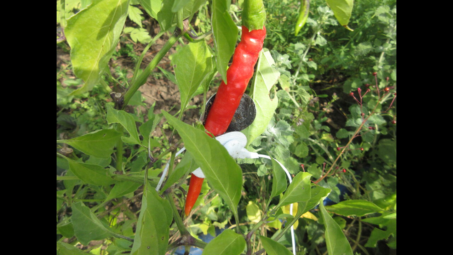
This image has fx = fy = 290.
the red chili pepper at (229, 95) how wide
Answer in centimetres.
2.0 cm

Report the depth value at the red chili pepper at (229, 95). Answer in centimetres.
25.4 cm

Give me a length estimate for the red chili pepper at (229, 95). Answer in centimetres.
17.2 cm

